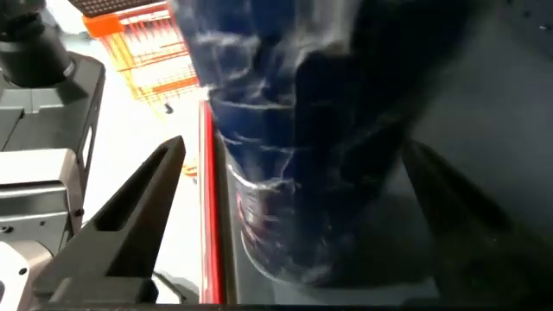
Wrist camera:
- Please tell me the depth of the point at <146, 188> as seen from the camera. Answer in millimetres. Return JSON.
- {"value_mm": 88}
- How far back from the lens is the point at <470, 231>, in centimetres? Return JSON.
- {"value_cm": 7.9}
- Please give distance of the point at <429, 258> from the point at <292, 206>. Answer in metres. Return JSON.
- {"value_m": 0.114}
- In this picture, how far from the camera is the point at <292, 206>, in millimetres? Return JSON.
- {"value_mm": 102}
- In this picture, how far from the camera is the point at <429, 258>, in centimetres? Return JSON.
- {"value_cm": 16.6}
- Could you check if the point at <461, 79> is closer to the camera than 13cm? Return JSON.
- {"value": false}
